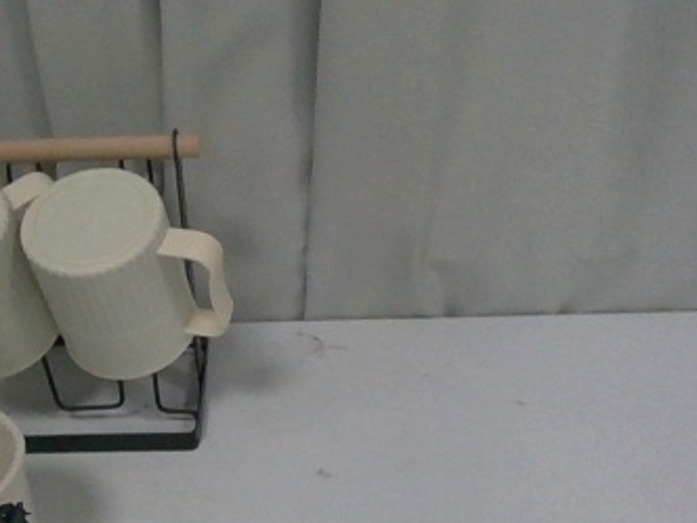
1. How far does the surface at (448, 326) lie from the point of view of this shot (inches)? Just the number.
25.0
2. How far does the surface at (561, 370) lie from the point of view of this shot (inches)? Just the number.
23.2
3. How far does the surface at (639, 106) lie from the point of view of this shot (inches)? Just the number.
21.8
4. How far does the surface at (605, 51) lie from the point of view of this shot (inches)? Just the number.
21.0
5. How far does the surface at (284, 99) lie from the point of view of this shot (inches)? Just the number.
20.8
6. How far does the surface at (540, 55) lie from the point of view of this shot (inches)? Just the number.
20.8
